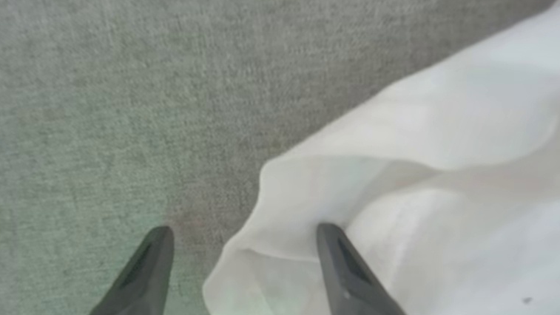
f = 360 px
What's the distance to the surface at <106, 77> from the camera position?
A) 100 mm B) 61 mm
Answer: A
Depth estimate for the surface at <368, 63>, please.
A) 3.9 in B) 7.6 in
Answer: A
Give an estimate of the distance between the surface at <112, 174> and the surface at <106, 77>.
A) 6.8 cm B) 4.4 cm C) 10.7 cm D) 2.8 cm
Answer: D
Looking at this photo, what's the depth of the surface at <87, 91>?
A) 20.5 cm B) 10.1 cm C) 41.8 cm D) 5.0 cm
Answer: B
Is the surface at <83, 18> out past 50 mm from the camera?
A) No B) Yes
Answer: B
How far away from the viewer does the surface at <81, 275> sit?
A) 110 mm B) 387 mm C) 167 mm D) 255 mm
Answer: A
